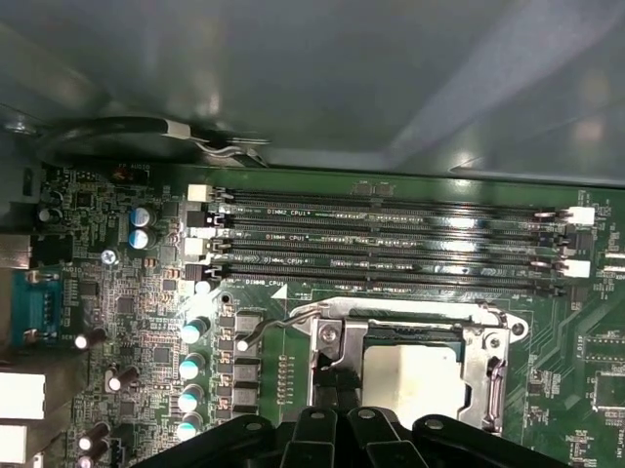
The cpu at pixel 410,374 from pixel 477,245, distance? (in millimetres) 62 mm.
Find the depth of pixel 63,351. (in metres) 0.158 m.
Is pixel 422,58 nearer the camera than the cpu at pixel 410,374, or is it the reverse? Pixel 422,58.
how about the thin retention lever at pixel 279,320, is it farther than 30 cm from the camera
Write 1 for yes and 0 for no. 0
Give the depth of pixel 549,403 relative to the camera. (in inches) 6.7 in.
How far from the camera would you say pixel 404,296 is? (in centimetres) 16.6 cm.
